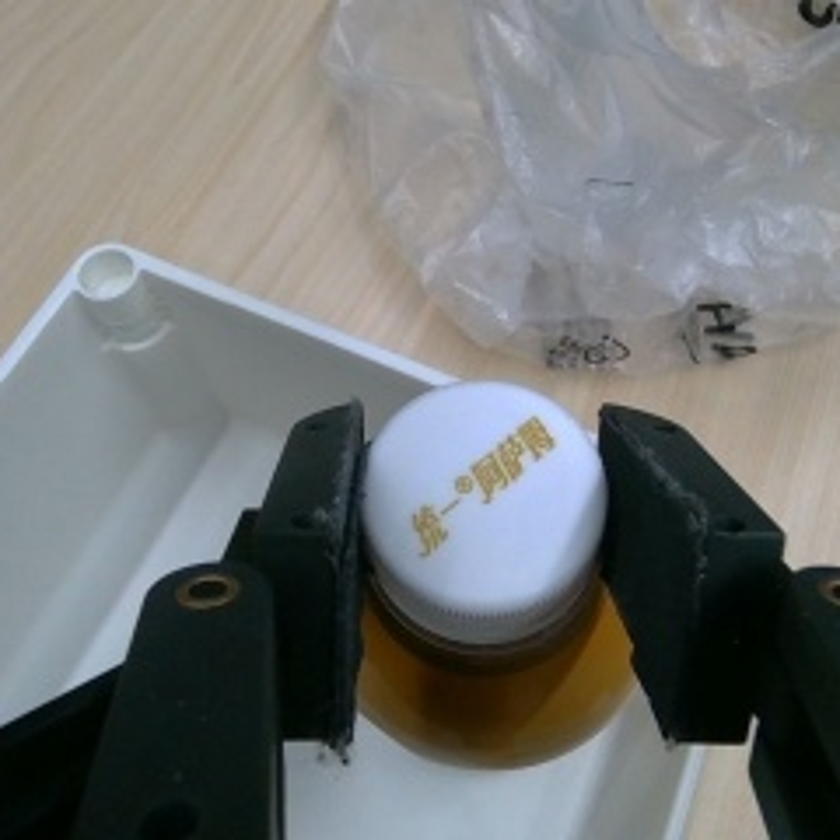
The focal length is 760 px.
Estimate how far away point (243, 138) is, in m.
0.336
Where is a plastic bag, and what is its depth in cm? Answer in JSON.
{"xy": [687, 180], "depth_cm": 22.5}
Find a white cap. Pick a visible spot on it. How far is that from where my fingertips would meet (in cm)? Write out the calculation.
Where the fingertips would meet: pixel (481, 470), depth ≈ 11.4 cm
White cap: pixel (484, 488), depth ≈ 9.2 cm
Ahead = object depth - fingertip depth = 9.2 - 11.4 = -2.2 cm
Right of the fingertips ≈ -0.1 cm
Down from the fingertips ≈ 0.1 cm
Distance = √(ahead² + right² + down²) = √((-2.2)² + (-0.1)² + 0.1²) = 2.2 cm
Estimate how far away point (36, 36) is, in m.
0.366
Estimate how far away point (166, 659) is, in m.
0.061
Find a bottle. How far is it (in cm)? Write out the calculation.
Pixel: (495, 673)
Edge pixels: (497, 383), (497, 764)
Span in pixels = 764 - 383 = 381 px
Real span ≈ 5.1 cm
Depth = focal length × real span / span in pixels = 760 × 5.1 / 381 = 10.2 cm
